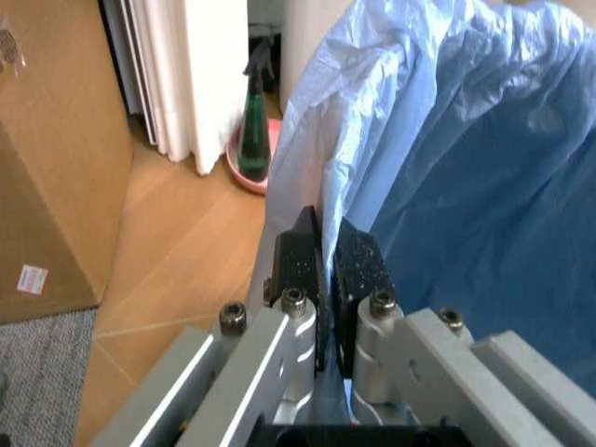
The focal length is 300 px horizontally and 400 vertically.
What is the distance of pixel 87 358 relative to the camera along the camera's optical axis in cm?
47.6

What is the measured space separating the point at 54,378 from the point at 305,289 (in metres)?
0.543

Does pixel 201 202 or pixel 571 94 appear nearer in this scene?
pixel 571 94

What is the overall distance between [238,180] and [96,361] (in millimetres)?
377

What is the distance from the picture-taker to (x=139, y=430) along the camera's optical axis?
0.061 m

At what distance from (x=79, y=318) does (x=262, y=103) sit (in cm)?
45.2

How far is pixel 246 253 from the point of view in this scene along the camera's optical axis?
613 millimetres

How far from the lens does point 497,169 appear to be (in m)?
0.211

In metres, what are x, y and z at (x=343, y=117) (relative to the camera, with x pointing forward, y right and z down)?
(0.113, 0.018, -0.030)

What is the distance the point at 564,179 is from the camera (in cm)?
19.7

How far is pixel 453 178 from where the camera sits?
221mm

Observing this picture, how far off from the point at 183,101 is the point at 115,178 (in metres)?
0.182

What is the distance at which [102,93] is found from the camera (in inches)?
21.77

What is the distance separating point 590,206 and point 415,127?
14.0 centimetres

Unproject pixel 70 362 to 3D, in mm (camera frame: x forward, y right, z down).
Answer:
(470, -357, 163)

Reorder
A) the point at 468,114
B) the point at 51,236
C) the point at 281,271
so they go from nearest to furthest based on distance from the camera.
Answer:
the point at 281,271, the point at 468,114, the point at 51,236

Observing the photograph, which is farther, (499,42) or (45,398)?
(45,398)

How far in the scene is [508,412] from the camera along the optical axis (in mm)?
57

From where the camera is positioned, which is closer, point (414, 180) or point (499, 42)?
point (499, 42)

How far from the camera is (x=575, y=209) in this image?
0.198 metres

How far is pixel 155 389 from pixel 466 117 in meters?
0.194

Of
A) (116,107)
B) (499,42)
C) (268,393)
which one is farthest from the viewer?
(116,107)

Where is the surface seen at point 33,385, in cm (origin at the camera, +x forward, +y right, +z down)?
(44.9, -39.7, 18.1)
